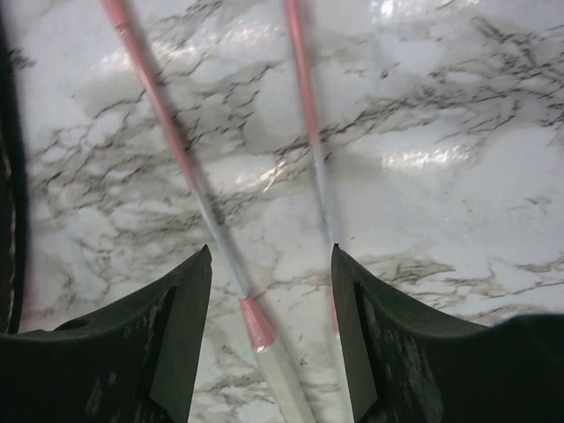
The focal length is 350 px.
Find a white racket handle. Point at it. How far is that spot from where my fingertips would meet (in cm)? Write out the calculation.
Where the fingertips would meet: pixel (270, 259), depth ≈ 14.9 cm
White racket handle: pixel (273, 359), depth ≈ 28.0 cm
Forward = object depth - fingertip depth = 28.0 - 14.9 = 13.1 cm
Right of the fingertips ≈ -0.3 cm
Down from the fingertips ≈ 9.9 cm
Straight-line distance = √(forward² + right² + down²) = √(13.1² + (-0.3)² + 9.9²) = 16.4 cm
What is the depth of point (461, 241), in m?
0.231
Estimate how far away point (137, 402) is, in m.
0.075
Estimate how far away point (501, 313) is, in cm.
25.4
